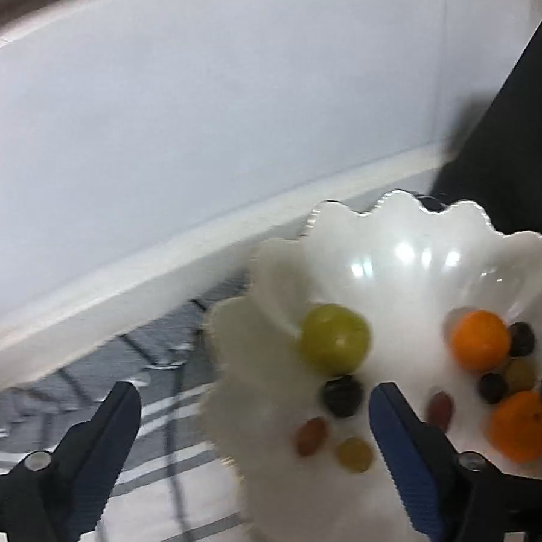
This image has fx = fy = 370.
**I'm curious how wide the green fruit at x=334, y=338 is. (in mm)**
47 millimetres

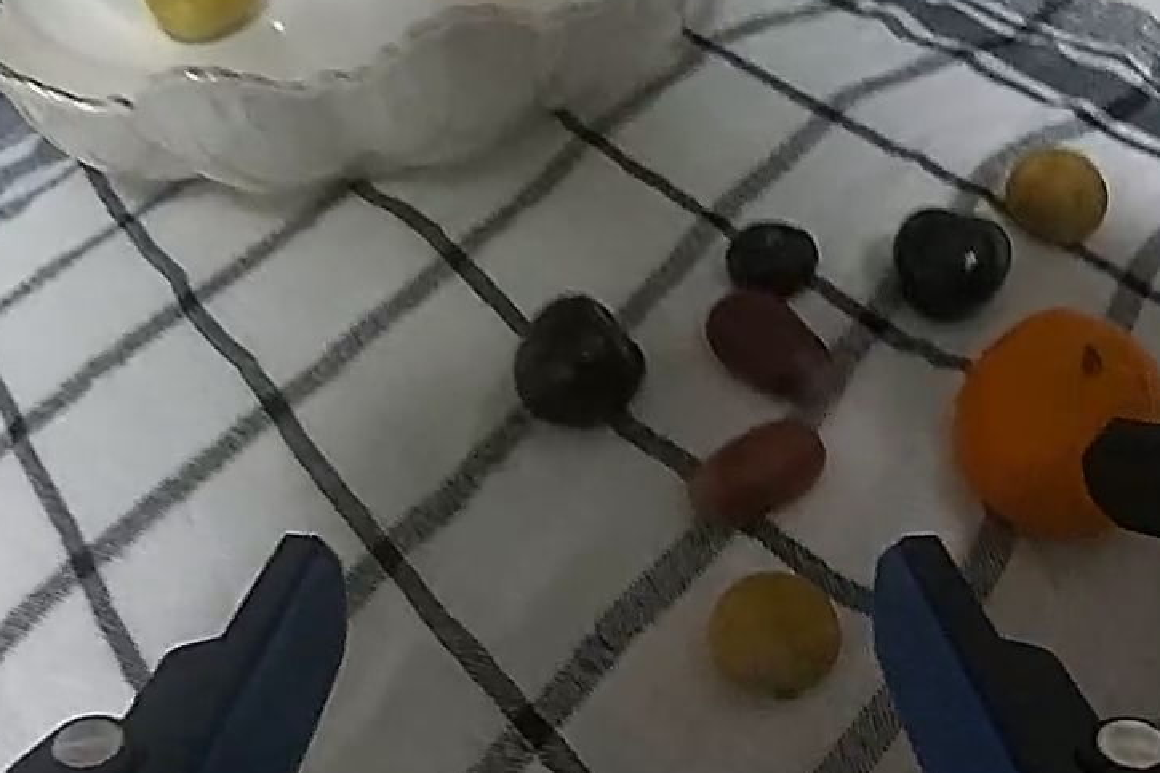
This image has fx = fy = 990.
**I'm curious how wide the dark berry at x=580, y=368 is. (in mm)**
26 millimetres

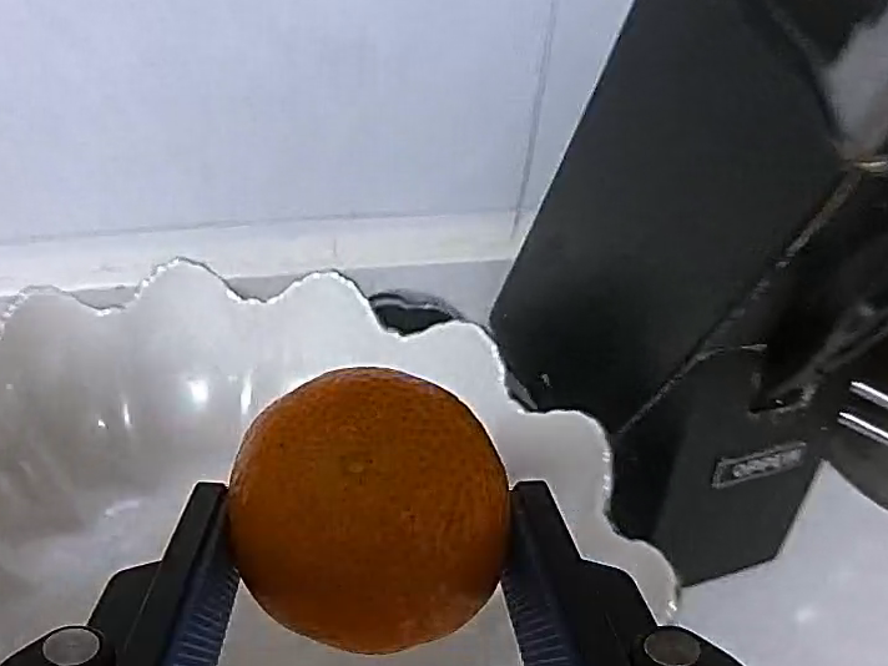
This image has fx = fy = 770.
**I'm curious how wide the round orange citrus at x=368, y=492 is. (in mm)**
41 millimetres

